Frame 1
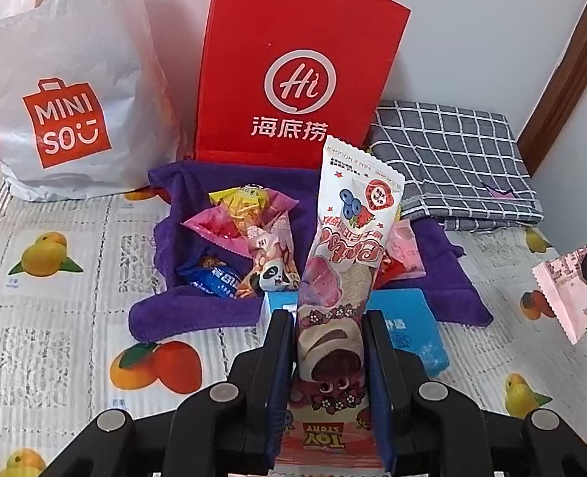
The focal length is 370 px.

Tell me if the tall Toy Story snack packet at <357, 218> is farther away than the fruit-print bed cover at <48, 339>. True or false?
false
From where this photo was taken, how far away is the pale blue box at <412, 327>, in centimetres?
around 31.2 cm
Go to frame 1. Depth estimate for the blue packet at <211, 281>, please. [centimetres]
around 34.1 cm
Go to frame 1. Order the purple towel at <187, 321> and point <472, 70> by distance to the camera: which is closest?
the purple towel at <187, 321>
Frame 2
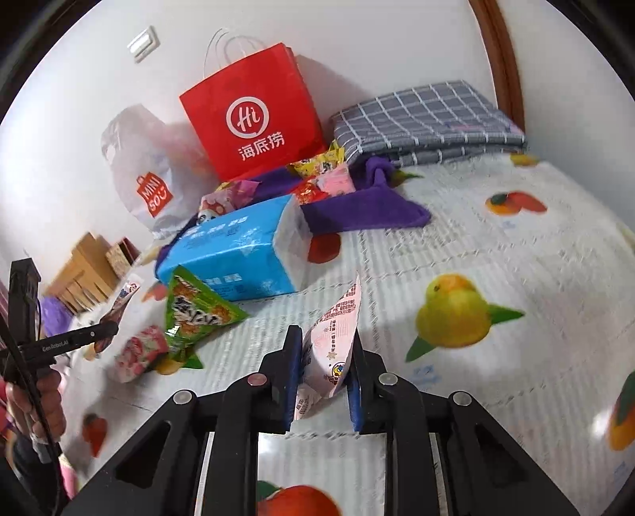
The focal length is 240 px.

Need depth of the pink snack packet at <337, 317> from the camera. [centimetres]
around 10.1 cm
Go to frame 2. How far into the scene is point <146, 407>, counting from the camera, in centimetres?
around 15.4 cm
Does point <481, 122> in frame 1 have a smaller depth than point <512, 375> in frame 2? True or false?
false
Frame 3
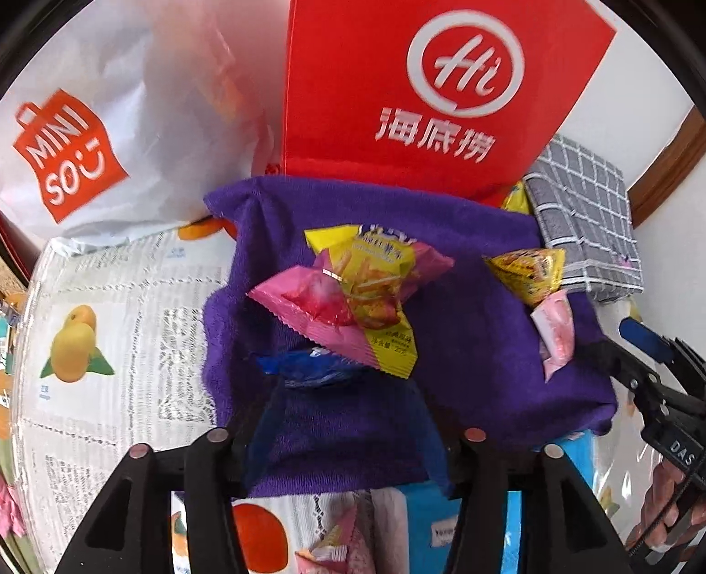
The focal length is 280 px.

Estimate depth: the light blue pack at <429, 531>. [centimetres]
around 8.7 cm
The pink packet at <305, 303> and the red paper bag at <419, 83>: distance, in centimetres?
around 16.0 cm
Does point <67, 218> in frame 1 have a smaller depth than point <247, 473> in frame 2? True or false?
false
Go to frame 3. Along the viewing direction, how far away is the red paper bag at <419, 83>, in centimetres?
around 14.5 cm
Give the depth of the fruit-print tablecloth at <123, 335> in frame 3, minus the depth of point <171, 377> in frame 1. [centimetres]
-14.4 cm
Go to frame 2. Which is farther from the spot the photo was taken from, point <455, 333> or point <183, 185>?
point <183, 185>
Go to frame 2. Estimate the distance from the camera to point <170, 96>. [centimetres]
around 40.0 cm
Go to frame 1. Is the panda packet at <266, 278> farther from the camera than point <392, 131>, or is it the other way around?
point <392, 131>
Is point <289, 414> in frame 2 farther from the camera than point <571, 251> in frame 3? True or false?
false
